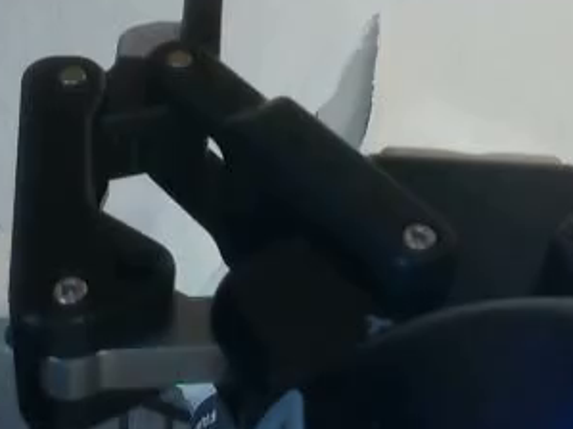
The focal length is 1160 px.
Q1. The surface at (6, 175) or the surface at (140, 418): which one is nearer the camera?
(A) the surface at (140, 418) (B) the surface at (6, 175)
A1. (B)

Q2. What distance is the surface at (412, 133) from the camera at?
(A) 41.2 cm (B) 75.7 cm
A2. (B)

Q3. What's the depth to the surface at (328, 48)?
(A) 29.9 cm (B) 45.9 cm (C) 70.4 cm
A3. (C)

